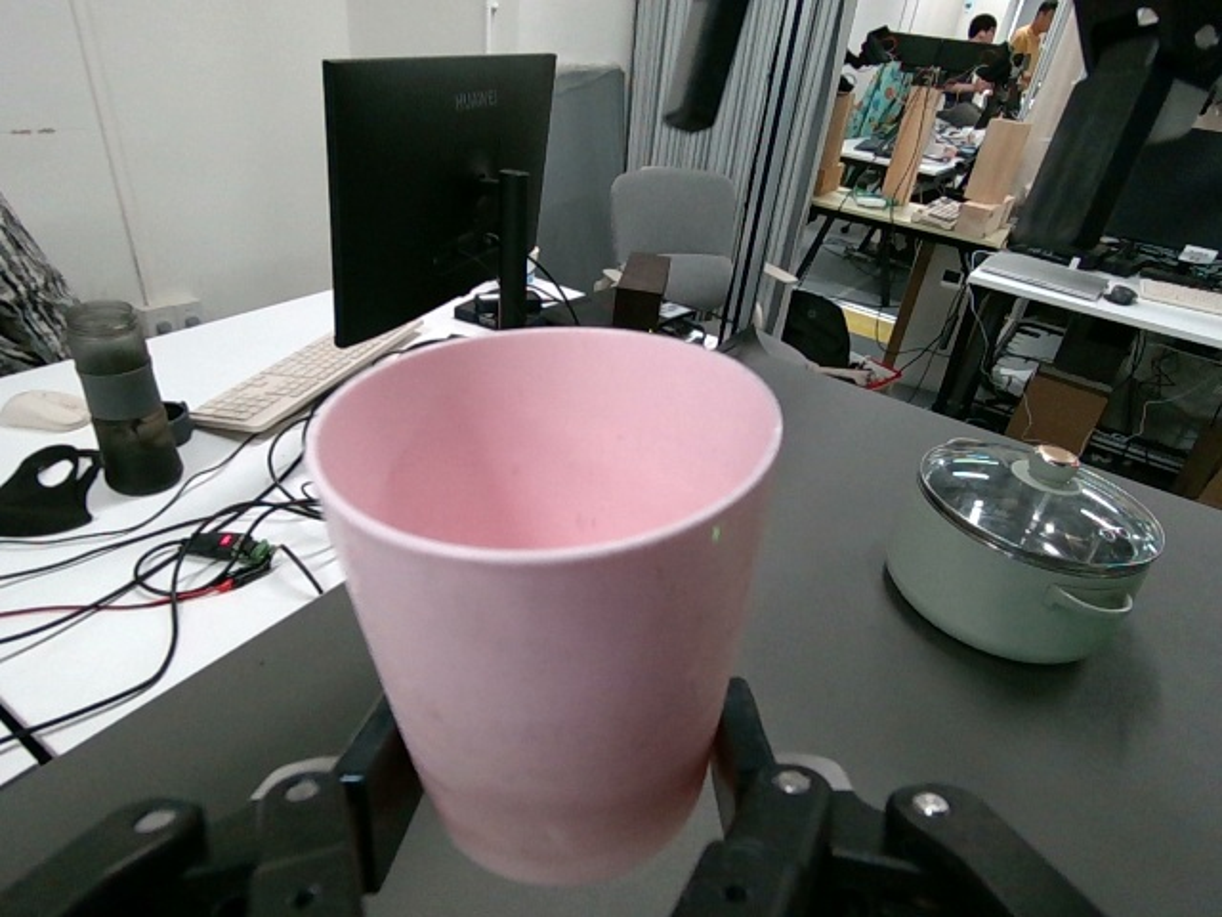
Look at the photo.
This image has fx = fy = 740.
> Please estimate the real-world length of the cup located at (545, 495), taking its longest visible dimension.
0.094 metres
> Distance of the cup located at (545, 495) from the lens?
0.149 metres
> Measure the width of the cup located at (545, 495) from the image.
0.056 metres
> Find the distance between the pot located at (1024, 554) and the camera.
0.684 metres
